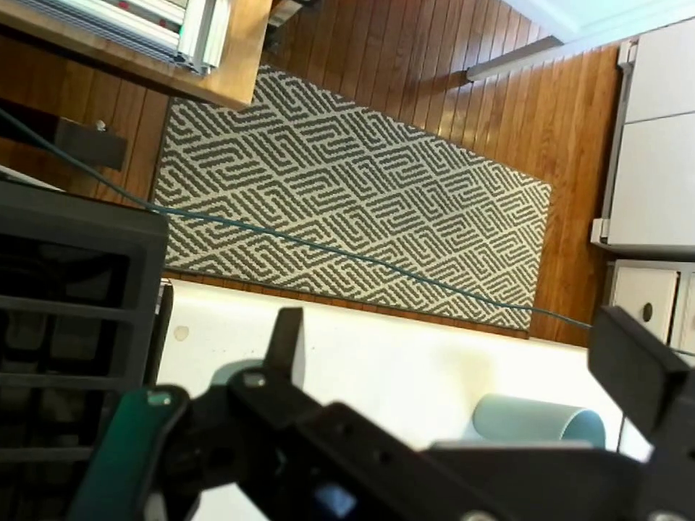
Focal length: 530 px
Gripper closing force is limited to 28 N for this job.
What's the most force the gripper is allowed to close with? The gripper's closing force is limited to 28 N.
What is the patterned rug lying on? The wooden floor.
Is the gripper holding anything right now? No, the black gripper's jaws are open and nothing is between them.
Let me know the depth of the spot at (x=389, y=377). 1.8 ft
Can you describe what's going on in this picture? A black gripper hovers over a white surface where a pale blue-green cup lies on its side. Beyond it is a wooden floor with a patterned rug, and a thin cable stretches across the view. There's a black slotted object on the left and pale cabinet-like furniture on the right.
